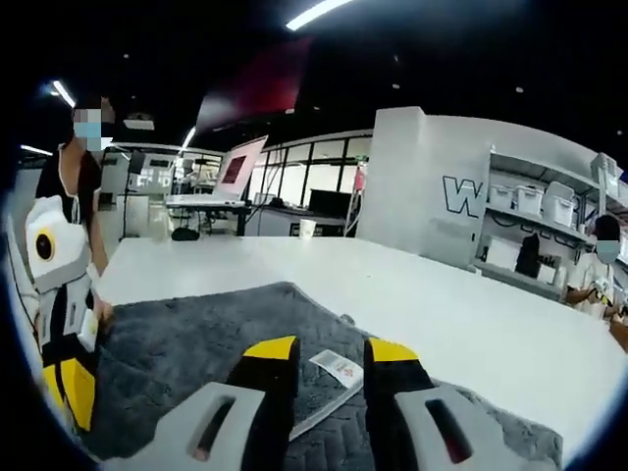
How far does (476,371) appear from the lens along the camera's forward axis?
0.585 feet

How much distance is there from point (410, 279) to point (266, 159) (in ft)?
19.751

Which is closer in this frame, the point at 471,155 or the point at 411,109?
the point at 471,155

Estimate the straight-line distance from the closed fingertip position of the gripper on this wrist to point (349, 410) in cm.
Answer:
8.4

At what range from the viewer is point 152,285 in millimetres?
252

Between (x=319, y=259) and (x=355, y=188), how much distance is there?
7.637ft

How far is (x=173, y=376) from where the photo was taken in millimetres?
110

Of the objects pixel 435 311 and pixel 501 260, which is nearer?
pixel 435 311

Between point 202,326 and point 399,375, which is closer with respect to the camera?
point 399,375

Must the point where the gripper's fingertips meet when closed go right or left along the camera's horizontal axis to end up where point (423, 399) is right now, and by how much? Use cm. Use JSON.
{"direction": "right", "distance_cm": 2.1}

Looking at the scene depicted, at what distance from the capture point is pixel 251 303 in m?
0.273

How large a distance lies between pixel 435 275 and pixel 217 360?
2.291ft

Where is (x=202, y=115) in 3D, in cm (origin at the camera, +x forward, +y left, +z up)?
(68.7, 57.3, 60.4)

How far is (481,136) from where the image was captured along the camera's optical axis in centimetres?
183.4

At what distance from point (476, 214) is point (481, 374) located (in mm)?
2523

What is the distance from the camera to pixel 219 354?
6.48 inches

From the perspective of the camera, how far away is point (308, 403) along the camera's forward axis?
132 millimetres

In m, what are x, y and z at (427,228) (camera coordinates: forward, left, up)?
(2.432, -1.294, 0.224)

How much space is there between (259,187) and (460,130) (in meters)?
5.367

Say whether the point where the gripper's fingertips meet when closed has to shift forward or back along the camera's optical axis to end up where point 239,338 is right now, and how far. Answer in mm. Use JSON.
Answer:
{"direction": "forward", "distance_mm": 70}

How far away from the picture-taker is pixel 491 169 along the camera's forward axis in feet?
5.785

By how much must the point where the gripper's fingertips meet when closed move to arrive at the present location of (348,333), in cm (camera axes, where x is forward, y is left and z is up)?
(11.9, -1.7, -5.6)

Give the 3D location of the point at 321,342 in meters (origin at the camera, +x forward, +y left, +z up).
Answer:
(0.218, 0.006, -0.111)

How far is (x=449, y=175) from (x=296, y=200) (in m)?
3.535

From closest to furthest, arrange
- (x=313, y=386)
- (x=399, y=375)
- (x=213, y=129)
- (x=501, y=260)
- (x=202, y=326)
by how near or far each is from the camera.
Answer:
(x=399, y=375) → (x=313, y=386) → (x=202, y=326) → (x=213, y=129) → (x=501, y=260)

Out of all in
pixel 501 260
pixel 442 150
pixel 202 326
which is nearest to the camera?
pixel 202 326

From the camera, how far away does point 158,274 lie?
0.956 feet
